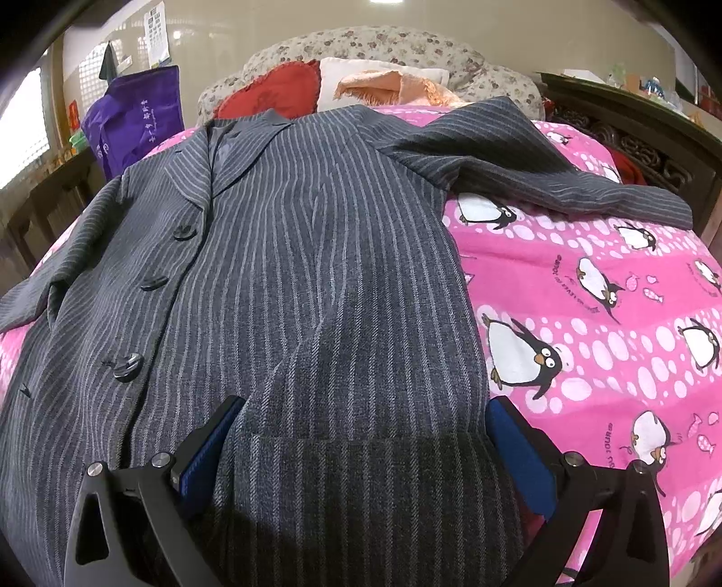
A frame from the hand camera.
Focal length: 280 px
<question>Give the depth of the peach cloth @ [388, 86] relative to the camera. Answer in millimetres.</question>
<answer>Approximately 534 millimetres.</answer>
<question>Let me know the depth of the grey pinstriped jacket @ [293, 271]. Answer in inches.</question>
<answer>Approximately 6.1 inches.</answer>
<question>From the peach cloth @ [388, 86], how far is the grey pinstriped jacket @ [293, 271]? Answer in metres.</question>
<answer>Approximately 0.697 metres.</answer>
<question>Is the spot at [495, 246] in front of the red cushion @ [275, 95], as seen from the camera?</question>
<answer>Yes.</answer>
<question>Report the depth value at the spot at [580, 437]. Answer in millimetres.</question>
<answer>Approximately 99 millimetres.</answer>
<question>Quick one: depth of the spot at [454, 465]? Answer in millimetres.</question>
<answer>Approximately 86 millimetres.</answer>
